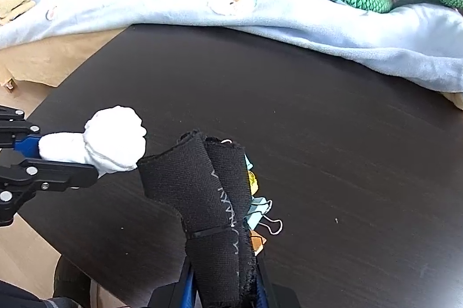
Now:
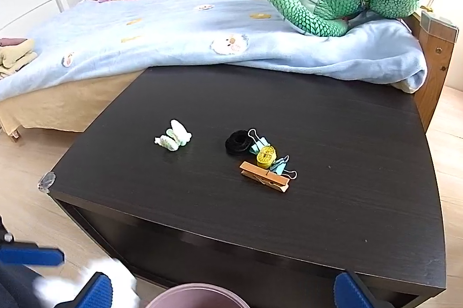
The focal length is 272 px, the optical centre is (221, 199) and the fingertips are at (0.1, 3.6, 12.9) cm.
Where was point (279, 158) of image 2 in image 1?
[260, 196]
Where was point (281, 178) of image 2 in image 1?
[254, 235]
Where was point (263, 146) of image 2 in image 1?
[243, 169]
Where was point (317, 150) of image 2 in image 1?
[322, 185]
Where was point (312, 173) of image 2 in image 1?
[305, 226]
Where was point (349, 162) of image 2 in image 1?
[368, 213]
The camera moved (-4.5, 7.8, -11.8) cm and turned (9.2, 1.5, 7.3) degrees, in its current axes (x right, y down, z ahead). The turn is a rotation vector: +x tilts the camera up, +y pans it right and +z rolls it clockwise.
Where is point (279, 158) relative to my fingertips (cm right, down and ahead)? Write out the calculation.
Match in image 1: (260, 196)
Lens distortion: small
Without the rotation = (260, 196) rotated by (-9.2, -1.5, -7.3) degrees = (255, 235)
Disparity in y = 235 − 158 = 77 px
Pixels from centre = 235 − 199 = 36 px
Depth = (focal length × move down − pixels from centre × move ahead) ÷ disparity = (272 × 7.8 − 36 × (-11.8)) ÷ 77 = (2121.6 − (-424.8)) ÷ 77 = 2546.4 ÷ 77 = 33.1 cm
Right of the camera ≈ 7.3 cm
Down from the camera ≈ -5.0 cm
From the fingertips = (right, down, depth) − fingertips = (7.3, -5.0, 33.1) − (0.1, 3.6, 12.9) = (7.2, -8.6, 20.2) cm
Would closing now pinch that exact spot? no
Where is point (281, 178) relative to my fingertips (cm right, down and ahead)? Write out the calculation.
Match in image 1: (254, 235)
Lens distortion: small
Without the rotation = (254, 235) rotated by (-9.2, -1.5, -7.3) degrees = (255, 276)
Disparity in y = 276 − 178 = 98 px
Pixels from centre = 276 − 199 = 77 px
Depth = (focal length × move down − pixels from centre × move ahead) ÷ disparity = (272 × 7.8 − 77 × (-11.8)) ÷ 98 = (2121.6 − (-908.6)) ÷ 98 = 3030.2 ÷ 98 = 30.9 cm
Right of the camera ≈ 7.0 cm
Down from the camera ≈ -2.4 cm
From the fingertips = (right, down, depth) − fingertips = (7.0, -2.4, 30.9) − (0.1, 3.6, 12.9) = (6.9, -6.0, 18.0) cm
Would closing now pinch that exact spot? no
